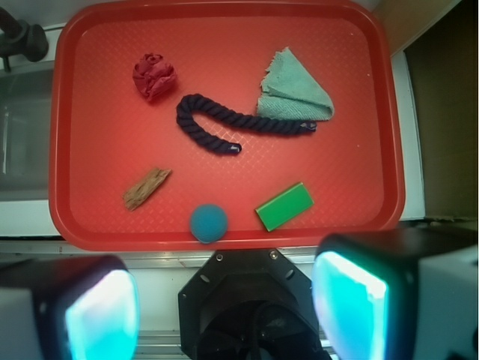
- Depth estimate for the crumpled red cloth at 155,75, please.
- Approximately 25.9 centimetres.
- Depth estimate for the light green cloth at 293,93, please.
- Approximately 27.9 centimetres.
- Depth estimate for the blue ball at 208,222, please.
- Approximately 25.9 centimetres.
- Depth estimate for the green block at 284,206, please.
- Approximately 27.9 centimetres.
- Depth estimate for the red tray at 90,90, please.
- Approximately 29.4 centimetres.
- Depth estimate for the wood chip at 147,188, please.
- Approximately 27.8 centimetres.
